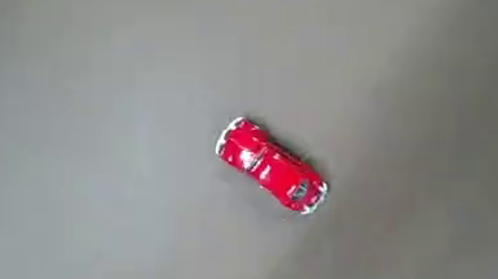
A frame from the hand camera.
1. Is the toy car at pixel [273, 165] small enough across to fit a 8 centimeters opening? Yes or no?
yes
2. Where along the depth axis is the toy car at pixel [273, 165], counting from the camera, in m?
approx. 0.472 meters
